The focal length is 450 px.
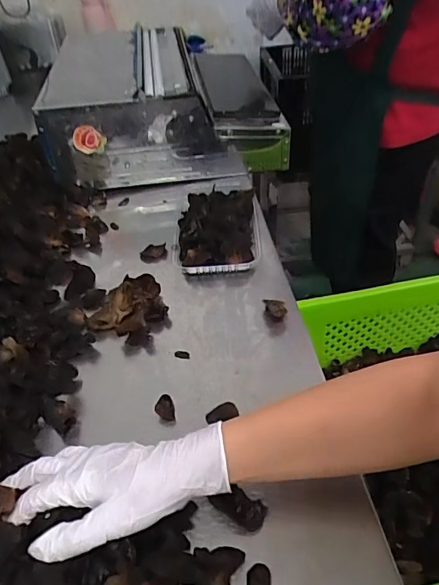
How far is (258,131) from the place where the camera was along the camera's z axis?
819mm

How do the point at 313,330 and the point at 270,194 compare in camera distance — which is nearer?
the point at 313,330

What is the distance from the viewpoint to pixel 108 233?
76.4 centimetres

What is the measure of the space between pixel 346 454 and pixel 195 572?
5.84 inches

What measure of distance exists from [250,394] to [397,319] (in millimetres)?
392

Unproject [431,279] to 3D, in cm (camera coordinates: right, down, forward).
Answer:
(33.8, -2.0, 72.2)

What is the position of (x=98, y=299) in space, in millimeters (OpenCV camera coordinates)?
(-169, 10, 635)

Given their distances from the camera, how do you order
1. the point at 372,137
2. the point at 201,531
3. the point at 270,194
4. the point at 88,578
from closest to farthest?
the point at 88,578, the point at 201,531, the point at 372,137, the point at 270,194

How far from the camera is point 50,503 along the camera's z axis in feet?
1.156

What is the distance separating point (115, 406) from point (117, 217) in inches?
15.20

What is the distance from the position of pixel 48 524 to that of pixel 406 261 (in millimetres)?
1767

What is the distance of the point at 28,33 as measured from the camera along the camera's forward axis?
1458 millimetres

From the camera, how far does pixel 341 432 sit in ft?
1.175

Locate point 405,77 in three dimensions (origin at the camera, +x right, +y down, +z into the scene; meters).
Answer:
(0.320, -0.369, 0.779)

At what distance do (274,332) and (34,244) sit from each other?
1.250 feet

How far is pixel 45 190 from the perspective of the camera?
806 millimetres

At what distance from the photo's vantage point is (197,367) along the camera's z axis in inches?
20.80

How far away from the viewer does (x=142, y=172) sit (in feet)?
2.749

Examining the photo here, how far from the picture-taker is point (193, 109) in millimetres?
808

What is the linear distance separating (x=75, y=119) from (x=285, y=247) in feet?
4.323

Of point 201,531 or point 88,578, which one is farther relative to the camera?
point 201,531

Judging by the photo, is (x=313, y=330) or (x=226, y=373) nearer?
(x=226, y=373)

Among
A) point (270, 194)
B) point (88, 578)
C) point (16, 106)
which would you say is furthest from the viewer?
point (270, 194)
